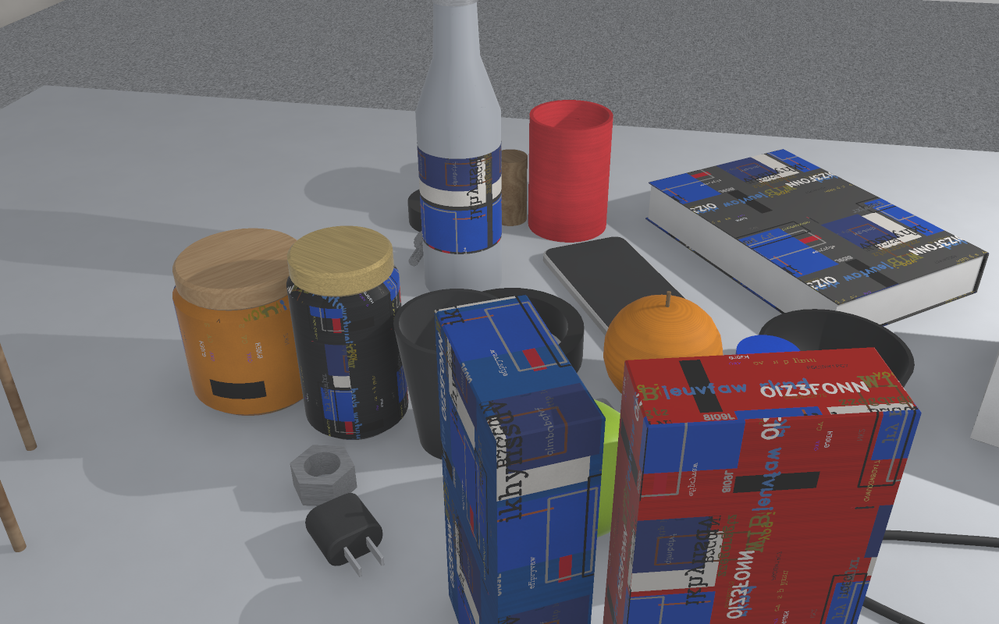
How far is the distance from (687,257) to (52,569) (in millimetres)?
504

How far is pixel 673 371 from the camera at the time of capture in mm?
324

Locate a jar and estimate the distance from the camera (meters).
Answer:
[347,331], 0.522 meters

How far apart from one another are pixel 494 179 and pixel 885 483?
40.1 cm

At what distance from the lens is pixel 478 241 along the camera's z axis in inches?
26.84

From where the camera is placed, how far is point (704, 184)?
31.23 inches

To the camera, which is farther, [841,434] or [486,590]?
[486,590]

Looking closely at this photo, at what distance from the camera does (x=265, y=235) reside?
0.595 m

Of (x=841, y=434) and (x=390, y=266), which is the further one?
(x=390, y=266)

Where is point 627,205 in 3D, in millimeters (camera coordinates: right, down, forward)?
(114, -95, 839)

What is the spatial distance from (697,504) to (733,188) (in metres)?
0.512

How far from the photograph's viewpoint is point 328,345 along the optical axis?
1.731ft

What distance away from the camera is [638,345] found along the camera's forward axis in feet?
1.835

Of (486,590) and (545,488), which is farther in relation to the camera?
(486,590)

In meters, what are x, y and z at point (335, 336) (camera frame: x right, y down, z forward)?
(-0.092, 0.014, 0.523)

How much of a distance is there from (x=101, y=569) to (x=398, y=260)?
13.59 inches

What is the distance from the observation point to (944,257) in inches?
27.02

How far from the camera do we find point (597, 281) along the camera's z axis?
712 millimetres
